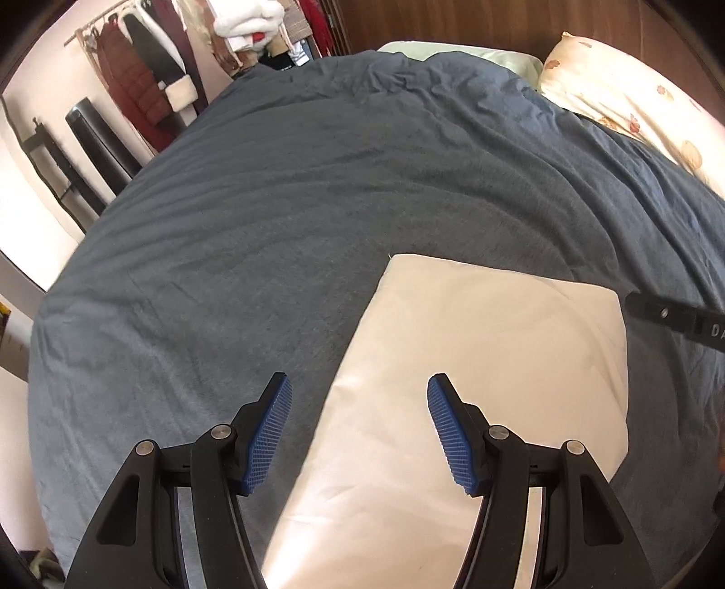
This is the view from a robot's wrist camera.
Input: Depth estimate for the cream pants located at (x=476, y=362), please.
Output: Depth: 18.6 centimetres.
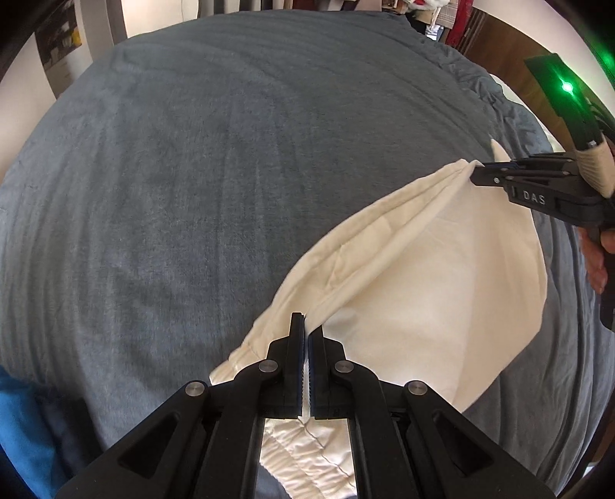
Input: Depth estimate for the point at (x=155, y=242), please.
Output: Depth: 16.8 centimetres.
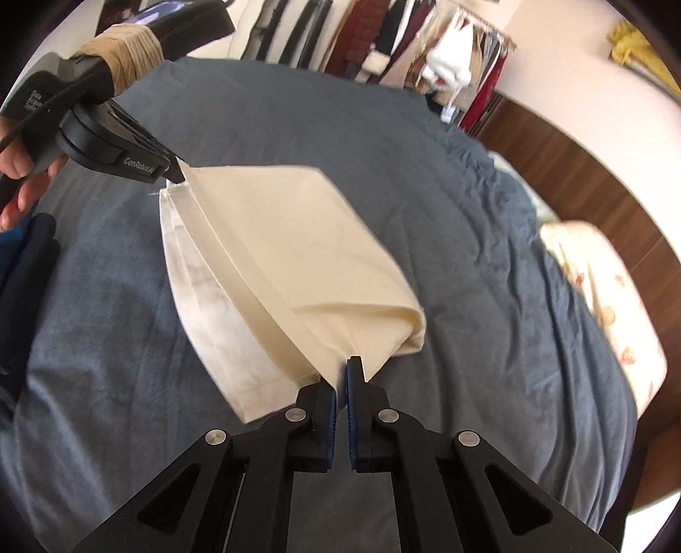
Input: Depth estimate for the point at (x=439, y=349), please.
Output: Depth: 24.9 centimetres.
